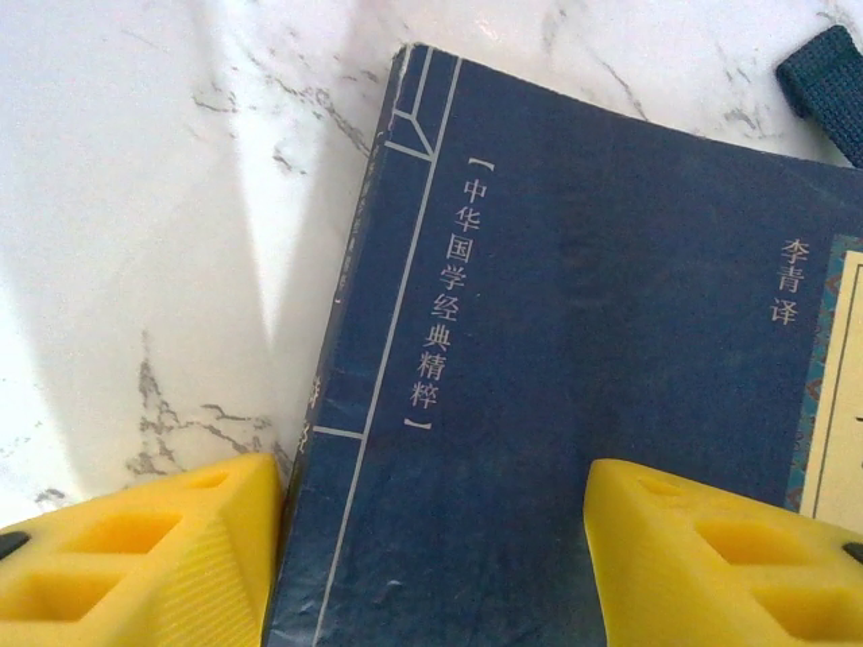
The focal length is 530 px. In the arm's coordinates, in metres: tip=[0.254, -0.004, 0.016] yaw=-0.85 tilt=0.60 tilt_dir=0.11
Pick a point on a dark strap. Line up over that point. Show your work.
Dark strap: pixel (819, 77)
Going straight down, the gripper lands at: (435, 485)
Gap right in the picture ~ 0.100 m
Gap up in the picture ~ 0.090 m
Picture right, in the arm's axes = (cos(yaw), sin(yaw)) = (cos(-0.85), sin(-0.85)) = (0.660, -0.751)
Picture up, in the arm's axes = (-sin(yaw), cos(yaw)) = (0.751, 0.660)
Move = gap right * picture right + gap up * picture up = 0.100 * (0.660, -0.751) + 0.090 * (0.751, 0.660) = (0.134, -0.016) m
New position = tip + move = (0.254, -0.004) + (0.134, -0.016) = (0.388, -0.020) m
Length of the move = sqrt(0.134**2 + (-0.016)**2) = 0.135 m
Already lined up (within 0.02 m)? 0.135 >= 0.02, so no
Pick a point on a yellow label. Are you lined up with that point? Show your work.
Yellow label: pixel (834, 471)
Going straight down, the gripper lands at: (435, 485)
Gap right in the picture ~ 0.071 m
Gap up in the picture ~ 0.003 m
Picture right, in the arm's axes = (cos(yaw), sin(yaw)) = (cos(-0.85), sin(-0.85)) = (0.660, -0.751)
Picture up, in the arm's axes = (-sin(yaw), cos(yaw)) = (0.751, 0.660)
Move = gap right * picture right + gap up * picture up = 0.071 * (0.660, -0.751) + 0.003 * (0.751, 0.660) = (0.049, -0.051) m
New position = tip + move = (0.254, -0.004) + (0.049, -0.051) = (0.303, -0.055) m
Length of the move = sqrt(0.049**2 + (-0.051)**2) = 0.071 m
Lined up (within 0.02 m)? 0.071 >= 0.02, so no
